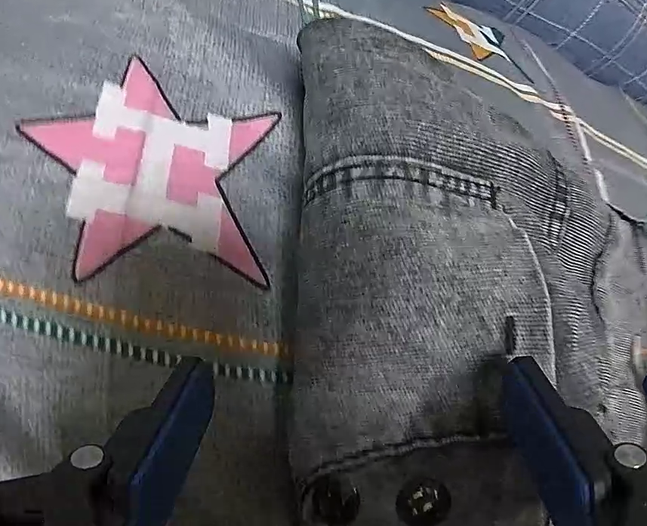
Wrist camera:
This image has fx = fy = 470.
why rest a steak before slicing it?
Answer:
Resting lets the juices settle so less runs out when you cut it.
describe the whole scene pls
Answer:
A folded grey denim-like garment lies on a grey patterned fabric with stars and coloured stripes. Two dark blue and black gripper fingers reach in from the bottom corners. Some blue fabric with pale stitched lines shows at the top right.
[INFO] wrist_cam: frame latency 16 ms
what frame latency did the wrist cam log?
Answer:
The wrist cam logged a frame latency of 16 ms.
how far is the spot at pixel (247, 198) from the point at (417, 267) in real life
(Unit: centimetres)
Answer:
8.1 centimetres
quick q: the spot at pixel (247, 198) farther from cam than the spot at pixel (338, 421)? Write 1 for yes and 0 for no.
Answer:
1
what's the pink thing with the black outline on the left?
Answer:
It's a star printed on the grey fabric, with a white letter H shape across it.
